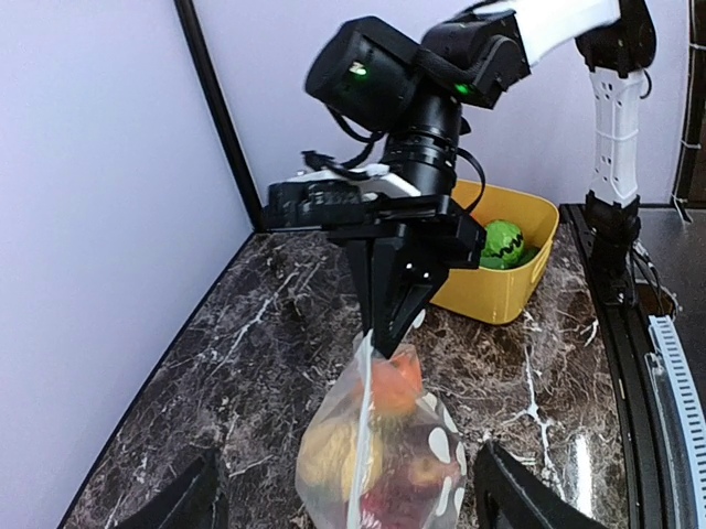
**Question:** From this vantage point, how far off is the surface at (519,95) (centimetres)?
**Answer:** It's about 61.9 cm away.

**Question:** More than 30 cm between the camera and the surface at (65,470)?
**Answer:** Yes.

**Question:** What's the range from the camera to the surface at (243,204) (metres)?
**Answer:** Somewhere near 0.911 m.

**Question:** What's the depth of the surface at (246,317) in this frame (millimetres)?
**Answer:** About 658 mm from the camera.

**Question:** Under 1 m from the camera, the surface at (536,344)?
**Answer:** Yes.

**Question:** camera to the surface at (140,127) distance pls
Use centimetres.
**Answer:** Estimated at 59.8 cm.

